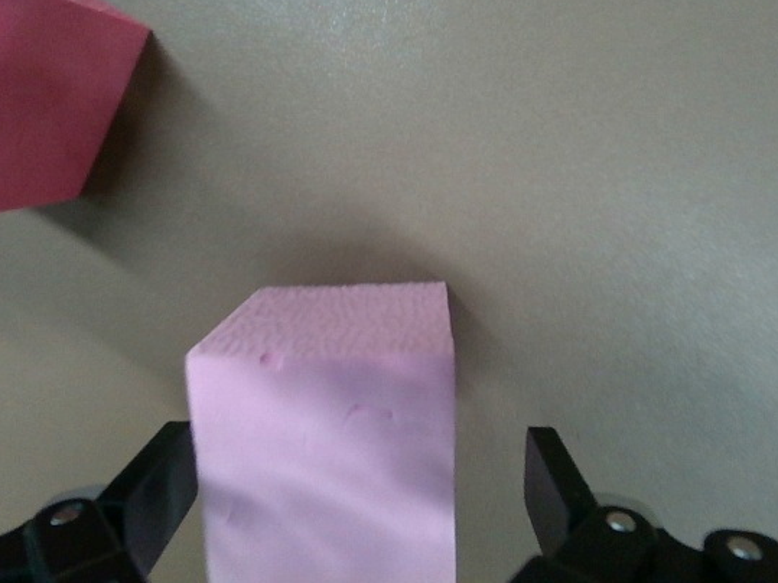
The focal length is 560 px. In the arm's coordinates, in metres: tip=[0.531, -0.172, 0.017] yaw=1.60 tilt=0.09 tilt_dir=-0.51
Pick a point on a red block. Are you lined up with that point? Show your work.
Red block: pixel (12, 78)
Spot straight below the gripper: (362, 454)
Error right in the image ≈ -0.074 m
Error up in the image ≈ 0.106 m
Image right, in the arm's axes = (cos(yaw), sin(yaw)) = (cos(1.60), sin(1.60)) = (-0.029, 1.000)
Image up, in the arm's axes = (-sin(yaw), cos(yaw)) = (-1.000, -0.029)
Move = error right · image right + error up · image up = -0.074 · (-0.029, 1.000) + 0.106 · (-1.000, -0.029) = (-0.104, -0.077) m
Target = tip + move = (0.531, -0.172) + (-0.104, -0.077) = (0.427, -0.249) m
Length of the move = √((-0.104)² + (-0.077)²) = 0.129 m
Lined up (within 0.02 m)? 0.129 ≥ 0.02, so no
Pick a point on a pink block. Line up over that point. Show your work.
Pink block: pixel (328, 446)
Spot straight below the gripper: (362, 454)
Error right in the image ≈ -0.002 m
Error up in the image ≈ 0.024 m
Image right, in the arm's axes = (cos(yaw), sin(yaw)) = (cos(1.60), sin(1.60)) = (-0.029, 1.000)
Image up, in the arm's axes = (-sin(yaw), cos(yaw)) = (-1.000, -0.029)
Move = error right · image right + error up · image up = -0.002 · (-0.029, 1.000) + 0.024 · (-1.000, -0.029) = (-0.024, -0.003) m
Target = tip + move = (0.531, -0.172) + (-0.024, -0.003) = (0.507, -0.175) m
Length of the move = √((-0.024)² + (-0.003)²) = 0.024 m
Lined up already (within 0.02 m)? 0.024 ≥ 0.02, so no
